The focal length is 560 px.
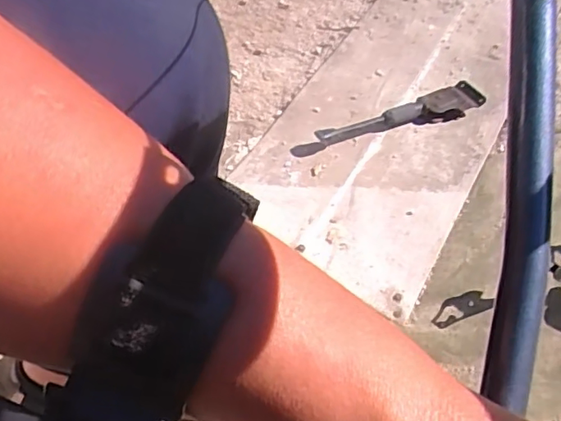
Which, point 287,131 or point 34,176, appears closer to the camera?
point 34,176

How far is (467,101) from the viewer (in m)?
0.797

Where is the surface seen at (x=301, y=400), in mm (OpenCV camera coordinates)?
(5, 49, 145)

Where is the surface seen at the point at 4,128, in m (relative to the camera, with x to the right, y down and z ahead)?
(-0.075, -0.022, 0.153)

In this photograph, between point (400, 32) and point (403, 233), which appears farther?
point (400, 32)

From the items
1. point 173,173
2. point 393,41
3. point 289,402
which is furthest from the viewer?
point 393,41

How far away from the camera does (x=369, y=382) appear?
0.480 ft

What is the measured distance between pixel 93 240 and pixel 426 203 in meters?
0.616

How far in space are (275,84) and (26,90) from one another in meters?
0.743

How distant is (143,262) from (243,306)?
0.029 metres

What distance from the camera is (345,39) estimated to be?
2.972 ft

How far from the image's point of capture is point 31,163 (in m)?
0.153

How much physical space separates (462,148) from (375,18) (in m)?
0.289

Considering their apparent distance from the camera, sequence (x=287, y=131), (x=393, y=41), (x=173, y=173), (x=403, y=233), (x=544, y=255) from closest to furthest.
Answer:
(x=173, y=173) → (x=544, y=255) → (x=403, y=233) → (x=287, y=131) → (x=393, y=41)

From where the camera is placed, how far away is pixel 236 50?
936mm

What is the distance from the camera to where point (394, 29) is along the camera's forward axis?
92.1cm

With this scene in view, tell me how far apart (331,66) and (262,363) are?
0.786m

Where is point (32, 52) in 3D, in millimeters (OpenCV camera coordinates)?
(-78, -49, 176)

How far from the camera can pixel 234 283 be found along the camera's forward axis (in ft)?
0.502

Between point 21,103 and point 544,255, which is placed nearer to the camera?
point 21,103

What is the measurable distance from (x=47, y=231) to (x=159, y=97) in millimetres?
106

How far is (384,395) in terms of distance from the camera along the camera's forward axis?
0.477ft

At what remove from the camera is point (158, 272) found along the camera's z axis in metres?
0.149
